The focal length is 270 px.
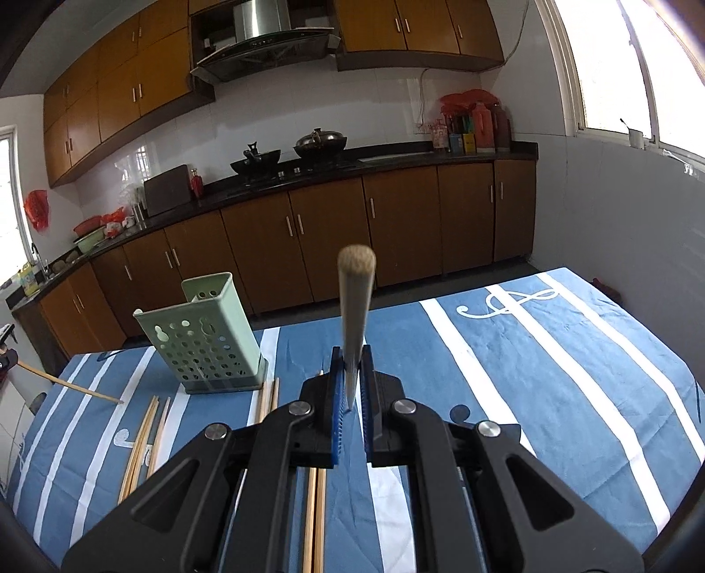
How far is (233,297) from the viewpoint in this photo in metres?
0.293

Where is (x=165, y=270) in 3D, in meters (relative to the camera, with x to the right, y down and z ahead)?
(-1.139, -0.095, 1.372)

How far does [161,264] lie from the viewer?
1.349 metres

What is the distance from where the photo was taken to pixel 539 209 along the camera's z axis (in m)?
1.472

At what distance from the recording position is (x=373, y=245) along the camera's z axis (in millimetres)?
1499

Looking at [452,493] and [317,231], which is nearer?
[452,493]

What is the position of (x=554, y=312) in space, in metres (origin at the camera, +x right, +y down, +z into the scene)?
(0.335, 0.043, 0.358)

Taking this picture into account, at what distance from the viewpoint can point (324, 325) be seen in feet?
1.409

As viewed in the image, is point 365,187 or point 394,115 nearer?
point 365,187

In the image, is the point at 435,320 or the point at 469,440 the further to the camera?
the point at 435,320

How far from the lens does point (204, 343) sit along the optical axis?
0.920 feet

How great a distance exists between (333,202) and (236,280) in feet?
2.317

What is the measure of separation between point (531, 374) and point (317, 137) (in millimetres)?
1511

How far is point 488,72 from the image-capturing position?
1.402 meters

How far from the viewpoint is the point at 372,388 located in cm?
9.0

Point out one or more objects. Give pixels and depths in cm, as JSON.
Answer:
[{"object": "green perforated utensil holder", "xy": [207, 335], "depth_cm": 27.5}]

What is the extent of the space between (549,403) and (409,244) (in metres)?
1.351

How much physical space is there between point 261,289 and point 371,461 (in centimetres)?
155.8
